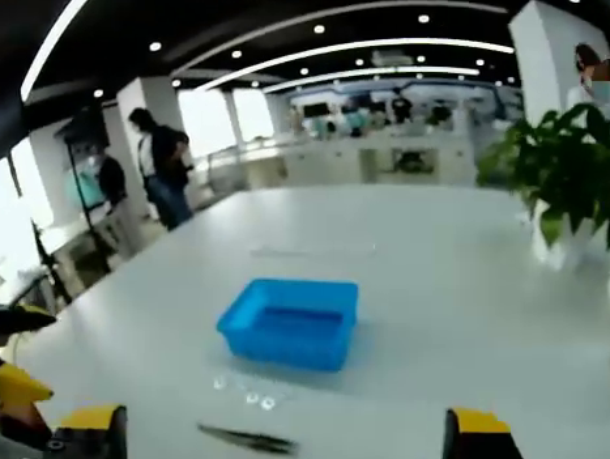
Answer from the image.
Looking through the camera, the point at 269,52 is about 3.9 metres away.
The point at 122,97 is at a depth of 3.1 metres.
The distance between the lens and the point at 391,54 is 3.8 metres.
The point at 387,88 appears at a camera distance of 4.5 metres.
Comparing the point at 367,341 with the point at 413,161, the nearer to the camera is the point at 367,341.
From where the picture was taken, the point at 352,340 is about 0.4 metres away.
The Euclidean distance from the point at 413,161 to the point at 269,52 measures 2.9 metres.
